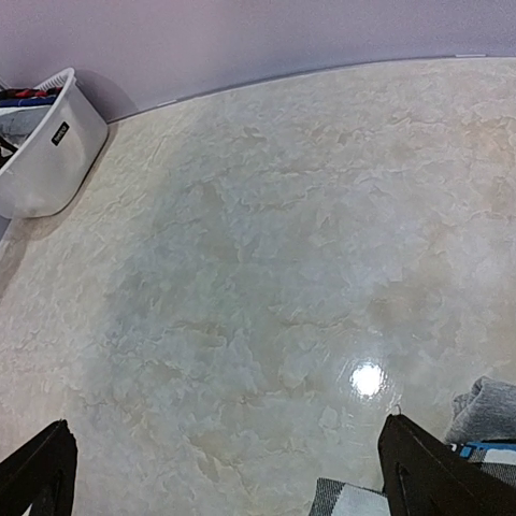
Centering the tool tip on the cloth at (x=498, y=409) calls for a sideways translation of seventeen centimetres right.
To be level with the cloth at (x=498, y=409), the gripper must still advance five centimetres.
